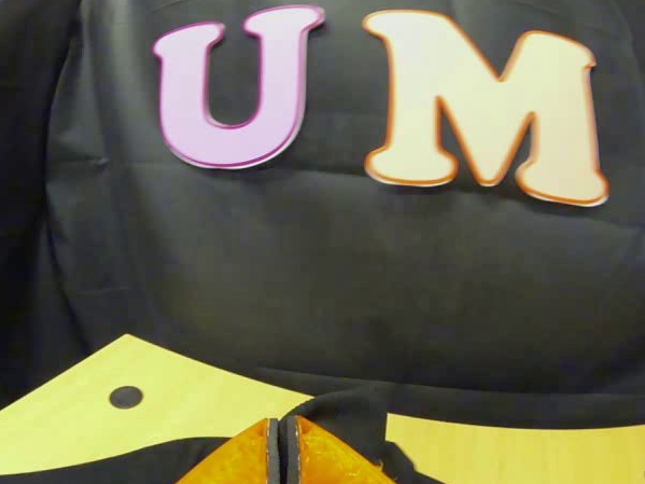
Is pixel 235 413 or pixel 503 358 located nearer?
pixel 235 413

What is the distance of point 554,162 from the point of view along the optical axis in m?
0.40

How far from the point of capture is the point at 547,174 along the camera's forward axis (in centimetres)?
40.3

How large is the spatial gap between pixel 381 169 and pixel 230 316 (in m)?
0.36

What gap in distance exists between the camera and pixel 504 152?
41.4 cm

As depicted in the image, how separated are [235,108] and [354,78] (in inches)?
7.21

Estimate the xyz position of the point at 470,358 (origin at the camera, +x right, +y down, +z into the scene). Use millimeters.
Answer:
(233, 191, 488)

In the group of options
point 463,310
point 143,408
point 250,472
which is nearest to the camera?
point 250,472

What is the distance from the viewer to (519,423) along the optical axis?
0.49m

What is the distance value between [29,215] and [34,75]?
1.243 feet

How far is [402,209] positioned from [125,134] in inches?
20.04

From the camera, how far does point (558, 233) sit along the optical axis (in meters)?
0.41

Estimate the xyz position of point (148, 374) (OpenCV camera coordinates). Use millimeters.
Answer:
(-265, 225, 462)

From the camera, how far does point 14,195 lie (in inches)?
22.30

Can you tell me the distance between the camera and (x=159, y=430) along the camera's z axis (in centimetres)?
34.9

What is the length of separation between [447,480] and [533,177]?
0.43m

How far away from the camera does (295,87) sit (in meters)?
0.46

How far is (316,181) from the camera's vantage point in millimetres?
490

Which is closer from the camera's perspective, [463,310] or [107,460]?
[107,460]

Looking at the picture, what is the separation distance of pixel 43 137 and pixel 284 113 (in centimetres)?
59.1

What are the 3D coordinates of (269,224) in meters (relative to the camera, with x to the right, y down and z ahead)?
(-0.077, -0.030, 0.524)

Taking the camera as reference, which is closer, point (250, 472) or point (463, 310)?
point (250, 472)

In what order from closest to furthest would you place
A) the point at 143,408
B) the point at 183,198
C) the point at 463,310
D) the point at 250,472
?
the point at 250,472 < the point at 143,408 < the point at 463,310 < the point at 183,198
